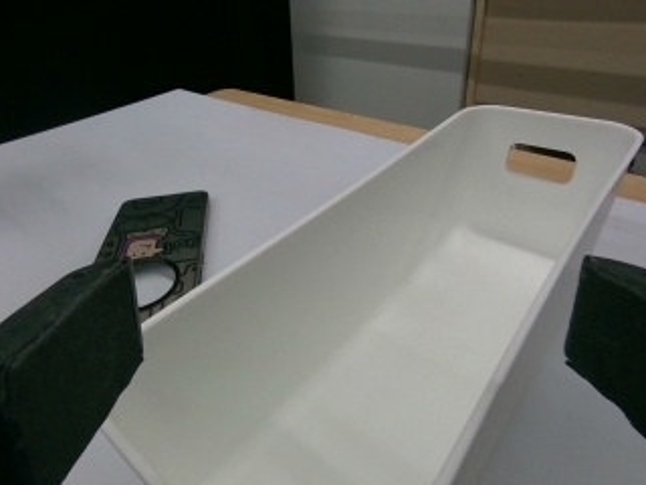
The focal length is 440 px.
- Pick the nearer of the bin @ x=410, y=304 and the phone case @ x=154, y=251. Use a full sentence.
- Measured from the camera, the closer of the bin @ x=410, y=304 and the phone case @ x=154, y=251 is the bin.
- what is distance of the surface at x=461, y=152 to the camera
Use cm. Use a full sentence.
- The z-distance from the camera to the surface at x=461, y=152 is 28.9 cm.
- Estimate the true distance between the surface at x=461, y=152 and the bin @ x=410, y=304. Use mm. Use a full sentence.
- distance from the surface at x=461, y=152 to the bin @ x=410, y=304 is roughly 105 mm
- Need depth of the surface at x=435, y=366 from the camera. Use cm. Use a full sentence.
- The depth of the surface at x=435, y=366 is 23.0 cm.
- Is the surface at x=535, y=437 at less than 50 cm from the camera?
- Yes.
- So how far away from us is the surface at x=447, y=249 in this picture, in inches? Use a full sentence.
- The camera is separated from the surface at x=447, y=249 by 12.2 in.
